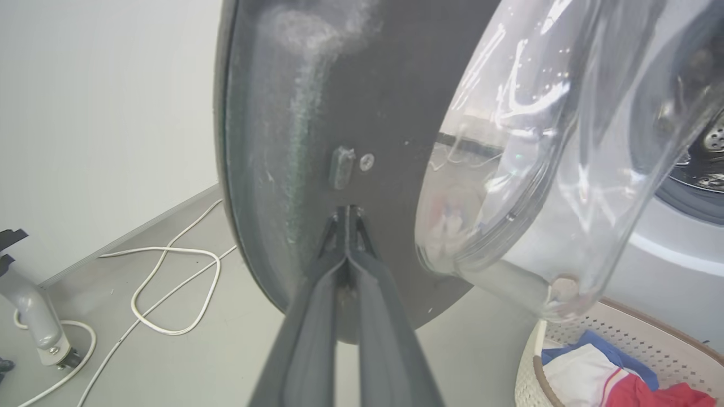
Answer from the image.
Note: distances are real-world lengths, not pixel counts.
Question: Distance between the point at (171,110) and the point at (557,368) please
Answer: 37.9 inches

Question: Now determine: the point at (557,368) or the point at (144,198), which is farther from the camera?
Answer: The point at (144,198)

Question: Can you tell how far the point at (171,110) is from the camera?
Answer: 26.5 inches

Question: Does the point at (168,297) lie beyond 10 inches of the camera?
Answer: Yes

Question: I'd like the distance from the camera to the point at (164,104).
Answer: 25.9 inches

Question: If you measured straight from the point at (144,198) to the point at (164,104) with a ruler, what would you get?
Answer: 9.8 inches

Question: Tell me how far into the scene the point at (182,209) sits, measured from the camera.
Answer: 35.3 inches

